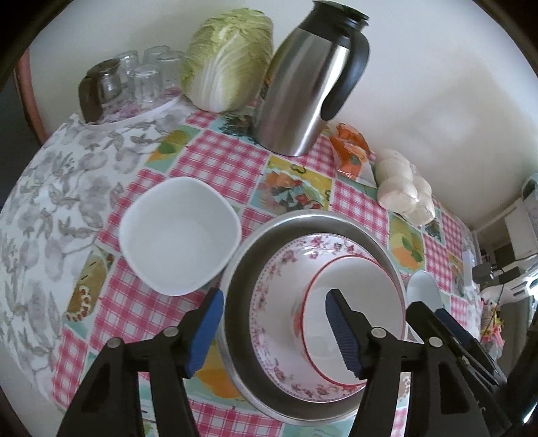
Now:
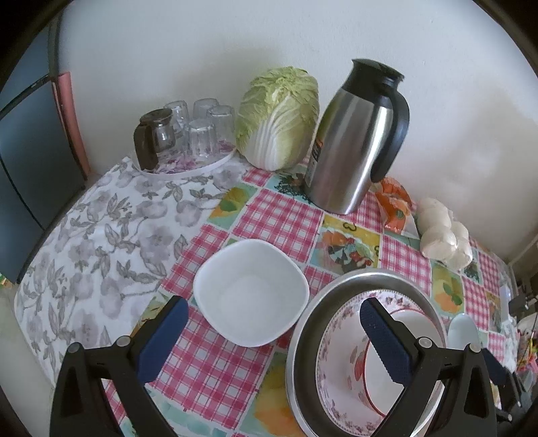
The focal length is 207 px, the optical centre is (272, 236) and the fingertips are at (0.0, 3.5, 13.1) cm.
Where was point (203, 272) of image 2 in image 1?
[129, 216]
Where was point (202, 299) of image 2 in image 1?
[126, 245]
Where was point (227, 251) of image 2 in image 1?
[154, 191]
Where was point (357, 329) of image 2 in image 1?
[300, 279]
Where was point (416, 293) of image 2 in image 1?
[371, 243]
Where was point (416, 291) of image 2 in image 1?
[370, 241]
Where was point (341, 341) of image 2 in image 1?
[281, 291]
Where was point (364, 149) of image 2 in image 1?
[316, 88]
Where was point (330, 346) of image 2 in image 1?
[269, 296]
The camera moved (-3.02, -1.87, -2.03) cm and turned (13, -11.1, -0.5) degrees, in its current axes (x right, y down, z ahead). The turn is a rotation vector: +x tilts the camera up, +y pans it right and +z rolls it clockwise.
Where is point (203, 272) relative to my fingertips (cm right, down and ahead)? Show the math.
Match in image 1: (129, 216)
Lens distortion: too large to triangulate
Depth by eye ~ 20.7 cm
Right of the camera ~ -7.2 cm
Down from the camera ~ 3.8 cm
Offset = (right, down, depth) - fingertips = (-7.2, 3.8, 20.7) - (0.0, 3.5, 13.1) = (-7.2, 0.3, 7.6) cm
Is that point where the fingertips would close? no
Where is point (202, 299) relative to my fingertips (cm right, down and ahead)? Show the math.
Match in image 1: (126, 245)
Lens distortion: too large to triangulate
Depth by eye ~ 19.0 cm
Right of the camera ~ -6.9 cm
Down from the camera ~ 6.2 cm
Offset = (right, down, depth) - fingertips = (-6.9, 6.2, 19.0) - (0.0, 3.5, 13.1) = (-6.9, 2.7, 5.9) cm
Is that point where the fingertips would close? no
